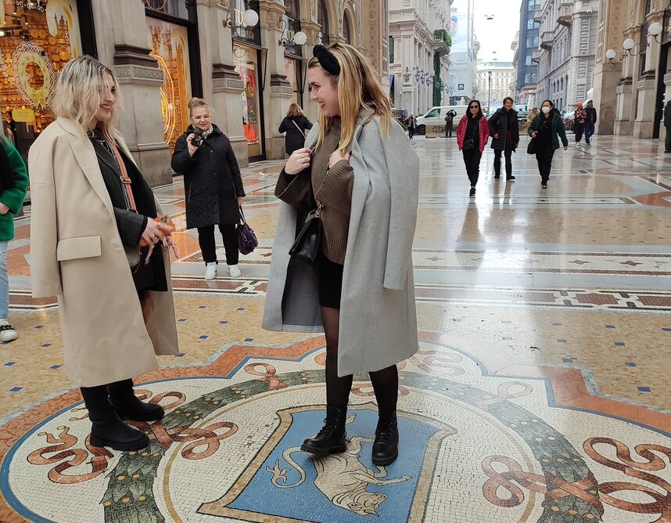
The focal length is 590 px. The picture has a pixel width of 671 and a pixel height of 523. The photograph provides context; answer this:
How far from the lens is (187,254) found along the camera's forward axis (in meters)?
6.37

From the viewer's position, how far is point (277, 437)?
2.63 metres

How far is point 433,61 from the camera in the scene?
64246 millimetres

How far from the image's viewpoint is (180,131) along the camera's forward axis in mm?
13624

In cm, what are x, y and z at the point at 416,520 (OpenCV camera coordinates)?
(28, 90, 206)

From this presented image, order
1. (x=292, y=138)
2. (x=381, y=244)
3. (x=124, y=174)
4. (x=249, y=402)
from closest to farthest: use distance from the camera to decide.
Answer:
(x=381, y=244) → (x=124, y=174) → (x=249, y=402) → (x=292, y=138)

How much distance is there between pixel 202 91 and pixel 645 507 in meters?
13.7

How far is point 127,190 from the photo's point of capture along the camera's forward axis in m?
2.52

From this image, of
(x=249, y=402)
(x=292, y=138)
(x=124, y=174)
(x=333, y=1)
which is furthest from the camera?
(x=333, y=1)

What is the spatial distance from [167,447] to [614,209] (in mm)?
7509

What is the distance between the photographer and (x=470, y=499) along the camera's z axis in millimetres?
2170

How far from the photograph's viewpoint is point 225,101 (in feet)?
46.8

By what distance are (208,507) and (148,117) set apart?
10.1 m

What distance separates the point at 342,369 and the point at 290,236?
0.58m

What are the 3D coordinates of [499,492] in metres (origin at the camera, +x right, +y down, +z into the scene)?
(0.60, 0.85, 2.20)

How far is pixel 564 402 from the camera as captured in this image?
288 centimetres

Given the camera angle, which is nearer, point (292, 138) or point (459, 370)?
point (459, 370)

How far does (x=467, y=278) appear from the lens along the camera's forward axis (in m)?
5.11

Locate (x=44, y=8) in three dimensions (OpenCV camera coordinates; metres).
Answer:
(-4.78, -4.15, 9.60)

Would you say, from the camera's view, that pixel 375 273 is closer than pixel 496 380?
Yes

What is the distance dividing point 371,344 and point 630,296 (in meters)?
3.12

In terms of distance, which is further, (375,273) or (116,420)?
(116,420)

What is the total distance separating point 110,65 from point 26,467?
9692 mm
